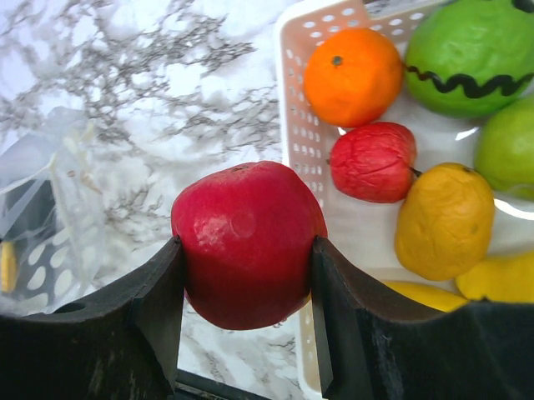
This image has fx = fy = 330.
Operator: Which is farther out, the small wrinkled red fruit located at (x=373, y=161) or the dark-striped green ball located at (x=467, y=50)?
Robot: The small wrinkled red fruit
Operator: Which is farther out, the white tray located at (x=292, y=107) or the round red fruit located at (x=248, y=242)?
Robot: The white tray
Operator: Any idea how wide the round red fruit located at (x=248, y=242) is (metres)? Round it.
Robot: 0.06 metres
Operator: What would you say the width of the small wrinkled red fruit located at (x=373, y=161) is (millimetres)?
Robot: 61 millimetres
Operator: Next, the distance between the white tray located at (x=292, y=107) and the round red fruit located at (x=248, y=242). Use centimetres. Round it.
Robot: 16 centimetres
